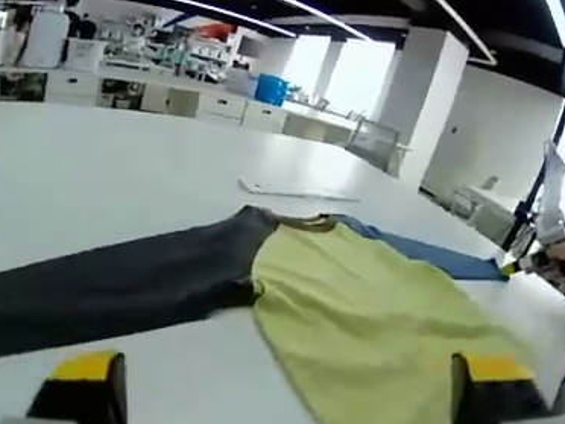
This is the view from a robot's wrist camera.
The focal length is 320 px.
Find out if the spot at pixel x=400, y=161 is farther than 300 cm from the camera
Yes.
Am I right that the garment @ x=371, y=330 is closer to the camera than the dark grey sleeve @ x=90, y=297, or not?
No.
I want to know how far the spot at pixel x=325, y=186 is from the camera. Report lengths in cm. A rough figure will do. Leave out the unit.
76
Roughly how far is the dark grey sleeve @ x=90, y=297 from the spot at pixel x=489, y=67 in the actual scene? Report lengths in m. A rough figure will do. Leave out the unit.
6.05
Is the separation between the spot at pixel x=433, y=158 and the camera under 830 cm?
Yes.
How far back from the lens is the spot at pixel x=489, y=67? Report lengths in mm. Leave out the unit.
4239
